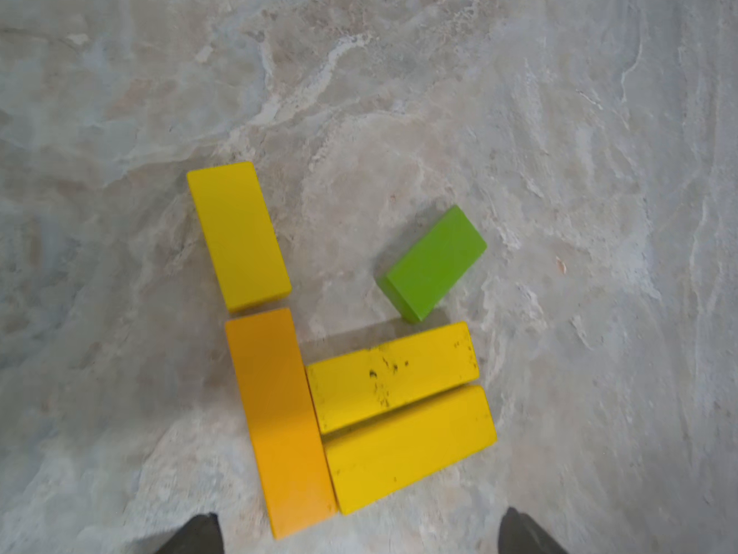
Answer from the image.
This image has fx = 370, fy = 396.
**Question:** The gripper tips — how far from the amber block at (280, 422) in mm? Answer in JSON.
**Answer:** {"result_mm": 72}

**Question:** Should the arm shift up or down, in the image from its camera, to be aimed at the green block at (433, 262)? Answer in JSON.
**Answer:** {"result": "up"}

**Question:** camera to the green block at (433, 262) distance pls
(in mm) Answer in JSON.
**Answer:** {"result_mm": 203}

